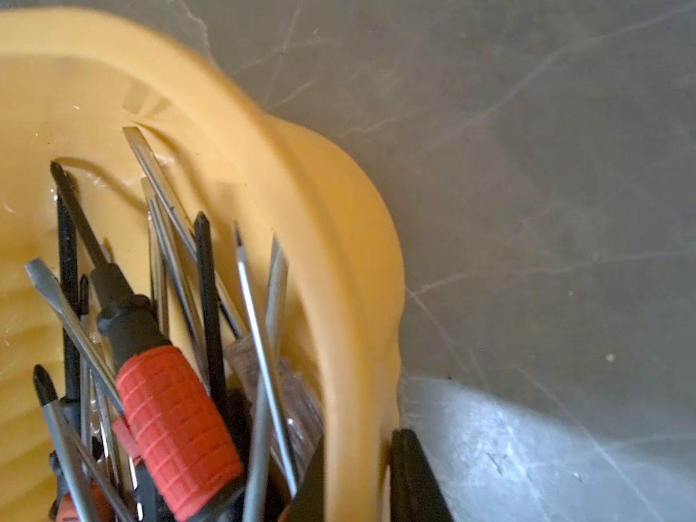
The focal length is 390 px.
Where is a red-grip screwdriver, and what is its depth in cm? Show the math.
Pixel: (172, 418)
Endpoints: (55, 184), (220, 514)
Apparent span = sqrt((220 - 55)**2 + (514 - 184)**2) = 369 px
True span ~ 11.3 cm
Distance from the camera = focal length * true span / apparent span = 390 * 11.3 / 369 = 11.9 cm
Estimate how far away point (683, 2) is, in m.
0.082
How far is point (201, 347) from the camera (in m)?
0.125
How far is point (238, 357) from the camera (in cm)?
12.0
